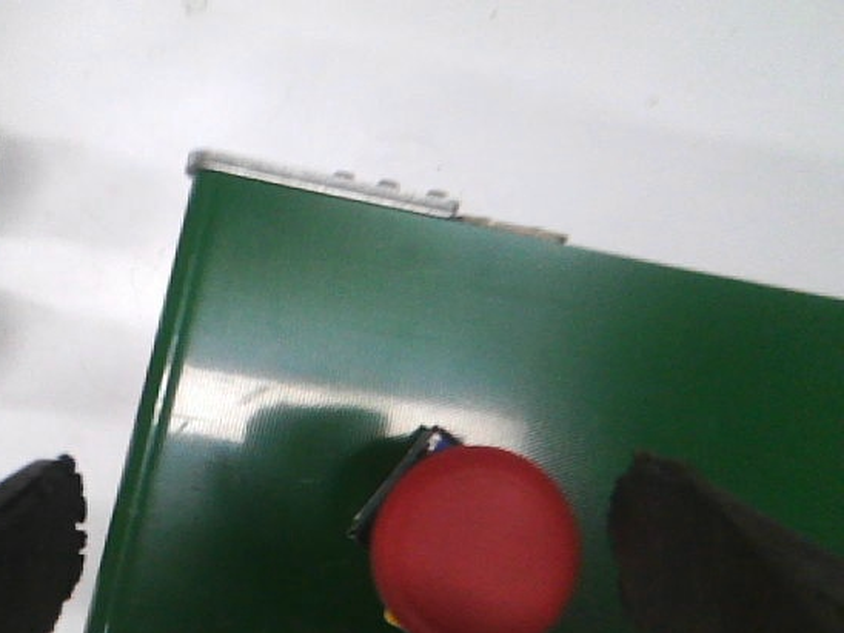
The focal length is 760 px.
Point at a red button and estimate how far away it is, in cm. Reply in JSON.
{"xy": [476, 539], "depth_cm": 14.4}
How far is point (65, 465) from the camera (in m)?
0.108
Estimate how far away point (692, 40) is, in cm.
29.8
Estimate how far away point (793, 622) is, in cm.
7.4
